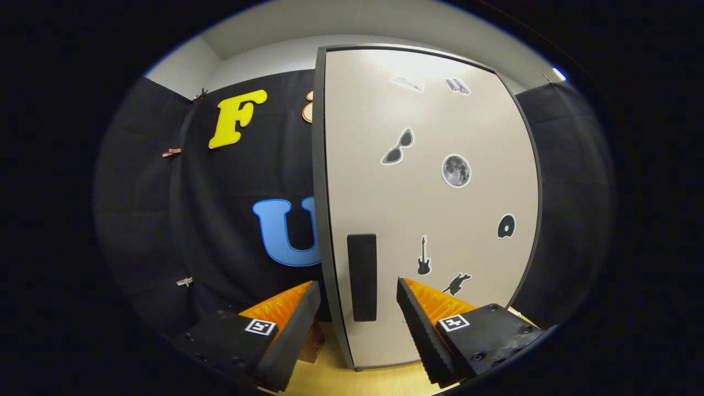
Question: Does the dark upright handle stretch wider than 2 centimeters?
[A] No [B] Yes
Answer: B

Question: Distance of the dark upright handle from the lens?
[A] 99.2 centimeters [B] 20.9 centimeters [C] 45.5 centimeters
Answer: B

